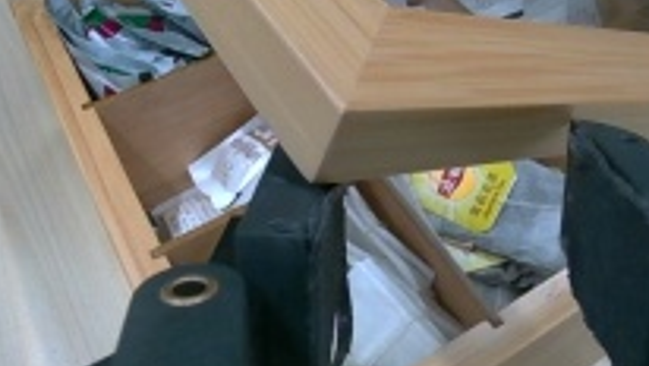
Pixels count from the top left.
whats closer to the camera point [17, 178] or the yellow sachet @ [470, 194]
Comparing point [17, 178] with the yellow sachet @ [470, 194], the nearer to the camera is the yellow sachet @ [470, 194].
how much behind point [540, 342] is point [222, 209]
Point [222, 209] sits deeper in the scene than point [540, 342], by 7.4 cm.
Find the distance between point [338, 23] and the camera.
Point [338, 23] appears at a camera distance of 8.8 cm.
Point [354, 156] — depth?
Point [354, 156] appears at a camera distance of 8.0 cm.
